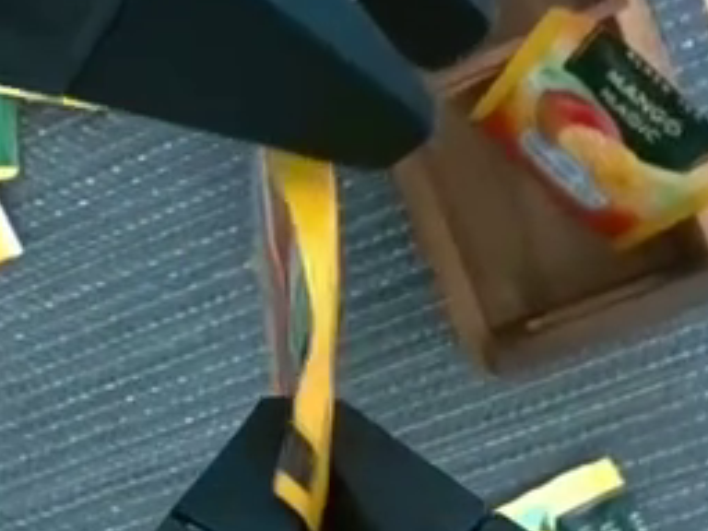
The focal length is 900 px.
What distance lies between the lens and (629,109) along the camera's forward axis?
0.241 m

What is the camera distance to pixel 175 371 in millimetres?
315

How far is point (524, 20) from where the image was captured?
11.74 inches

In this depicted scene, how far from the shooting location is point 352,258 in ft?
1.024

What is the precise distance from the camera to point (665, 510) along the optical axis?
1.013 ft

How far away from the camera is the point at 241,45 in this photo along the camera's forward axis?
0.291ft

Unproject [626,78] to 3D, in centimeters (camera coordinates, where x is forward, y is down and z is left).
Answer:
(23.5, -4.6, -6.6)

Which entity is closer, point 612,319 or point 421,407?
point 612,319

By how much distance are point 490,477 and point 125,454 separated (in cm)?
12.8

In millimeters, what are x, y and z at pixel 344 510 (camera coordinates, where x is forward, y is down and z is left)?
(85, 23, 1)

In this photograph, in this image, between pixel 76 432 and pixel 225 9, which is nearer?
pixel 225 9

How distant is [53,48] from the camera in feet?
0.293

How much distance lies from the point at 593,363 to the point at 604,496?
0.044m

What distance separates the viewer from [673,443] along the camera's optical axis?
12.13 inches

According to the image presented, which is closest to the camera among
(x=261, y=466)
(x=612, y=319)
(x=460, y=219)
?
(x=261, y=466)

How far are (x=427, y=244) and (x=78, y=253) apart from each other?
0.130 meters

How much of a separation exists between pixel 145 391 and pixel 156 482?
0.109ft

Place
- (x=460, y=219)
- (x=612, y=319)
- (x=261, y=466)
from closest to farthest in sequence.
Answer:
(x=261, y=466), (x=612, y=319), (x=460, y=219)

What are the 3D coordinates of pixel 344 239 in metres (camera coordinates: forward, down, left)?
(0.312, -0.009, 0.004)

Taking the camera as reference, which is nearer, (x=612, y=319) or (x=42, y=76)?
(x=42, y=76)

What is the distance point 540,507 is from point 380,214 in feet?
0.365

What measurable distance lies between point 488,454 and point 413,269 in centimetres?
6.7

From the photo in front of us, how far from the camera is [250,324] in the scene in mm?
314
